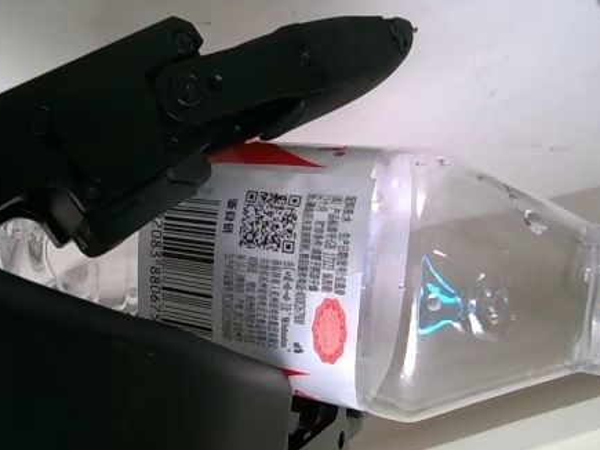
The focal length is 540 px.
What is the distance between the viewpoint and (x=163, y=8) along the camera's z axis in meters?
0.194

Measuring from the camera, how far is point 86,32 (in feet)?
0.627

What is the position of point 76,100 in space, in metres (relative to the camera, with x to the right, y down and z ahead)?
(-0.031, -0.018, 0.074)

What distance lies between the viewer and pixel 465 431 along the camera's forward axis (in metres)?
0.692

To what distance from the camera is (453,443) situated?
684 mm

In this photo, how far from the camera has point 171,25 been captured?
0.083m

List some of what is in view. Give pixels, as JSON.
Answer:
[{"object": "bottle", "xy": [356, 286]}]

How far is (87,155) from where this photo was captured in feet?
0.243

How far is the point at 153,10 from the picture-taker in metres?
0.193

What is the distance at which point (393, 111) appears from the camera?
0.324m
